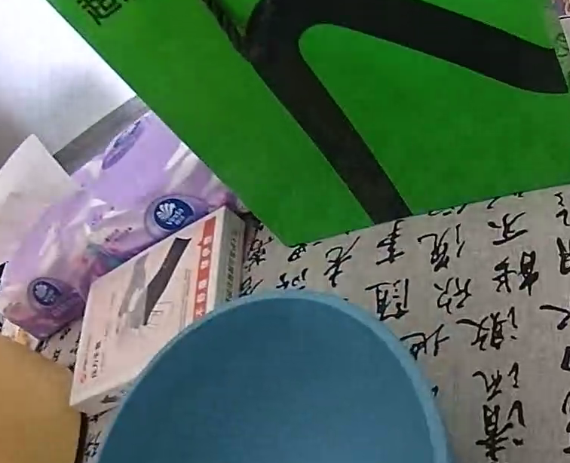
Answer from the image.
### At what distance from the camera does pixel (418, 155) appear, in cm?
24.2 cm from the camera.

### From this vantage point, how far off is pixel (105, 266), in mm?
Its depth is about 386 mm.

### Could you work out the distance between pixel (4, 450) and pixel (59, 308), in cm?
13.5 cm or so.

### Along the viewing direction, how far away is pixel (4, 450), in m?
Around 0.294 m.

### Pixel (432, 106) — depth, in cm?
Around 22.0 cm.

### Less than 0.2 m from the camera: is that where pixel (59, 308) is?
No

